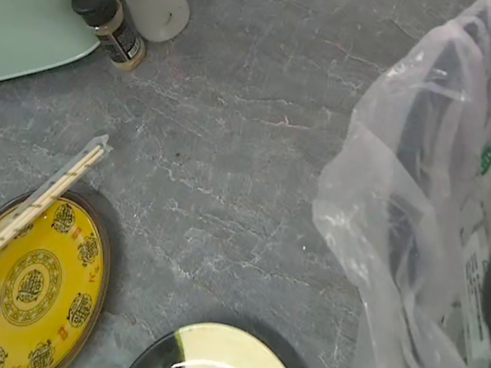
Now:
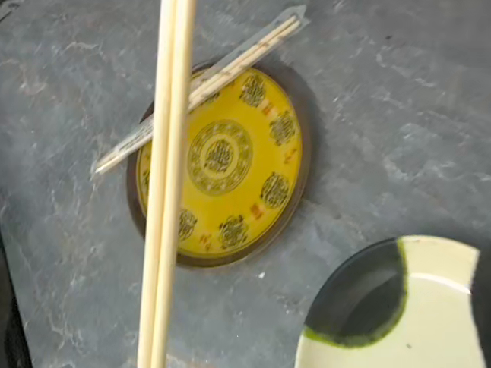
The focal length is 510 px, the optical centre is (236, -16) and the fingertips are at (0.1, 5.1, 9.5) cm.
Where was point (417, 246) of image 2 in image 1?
[191, 335]
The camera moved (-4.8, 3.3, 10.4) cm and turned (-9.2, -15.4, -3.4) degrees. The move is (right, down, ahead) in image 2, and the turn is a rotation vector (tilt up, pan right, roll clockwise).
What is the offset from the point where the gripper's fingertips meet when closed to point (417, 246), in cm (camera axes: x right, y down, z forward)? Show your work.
Same point in image 1: (191, 335)
Lens distortion: small
Corrected for the turn = (191, 335) rotated by (9.2, 15.4, 3.4) degrees = (310, 228)
Shift in x = 310 - 417 = -107 px
Pixels from centre = 310 - 236 = 74 px
Depth = (focal length * move right - pixels from centre * move ahead) / shift = (510 * (-4.8) - 74 * 10.4) / (-107) = (-2448 - 769.6) / (-107) = -3217.6 / (-107) = 30.1 cm
Right of the camera ≈ 10.7 cm
Down from the camera ≈ 14.5 cm
From the fingertips = (right, down, depth) - fingertips = (10.7, 14.5, 30.1) - (0.1, 5.1, 9.5) = (10.6, 9.4, 20.6) cm
Between the fingers? no
